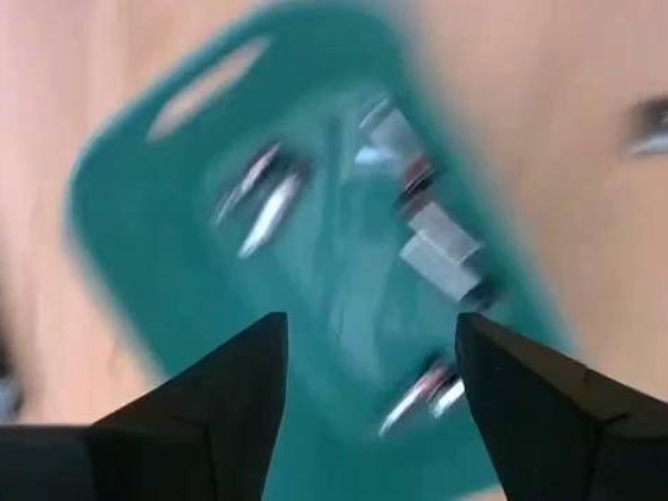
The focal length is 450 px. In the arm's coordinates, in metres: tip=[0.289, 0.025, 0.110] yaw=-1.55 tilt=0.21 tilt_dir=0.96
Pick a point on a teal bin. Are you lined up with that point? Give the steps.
Teal bin: at (311, 57)
Where the gripper would land: (402, 243)
Gap right in the picture: about -0.036 m
Gap up in the picture: about 0.081 m
Picture right, in the arm's axes = (cos(yaw), sin(yaw)) = (cos(-1.55), sin(-1.55)) = (0.021, -1.000)
Picture up, in the arm's axes = (-sin(yaw), cos(yaw)) = (1.000, 0.021)
Move = gap right * picture right + gap up * picture up = -0.036 * (0.021, -1.000) + 0.081 * (1.000, 0.021) = (0.080, 0.038) m
Goal = tip + move = (0.289, 0.025) + (0.080, 0.038) = (0.369, 0.063) m
Length of the move = sqrt(0.080^2 + 0.038^2) = 0.089 m
Lined up (within 0.02 m)? 0.089 >= 0.02, so no
